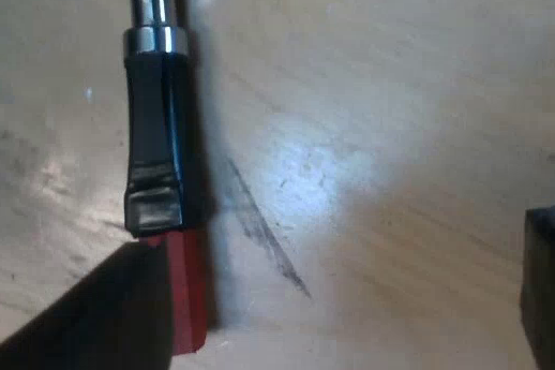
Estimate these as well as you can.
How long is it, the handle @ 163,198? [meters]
0.082 m

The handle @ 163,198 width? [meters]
0.028 m

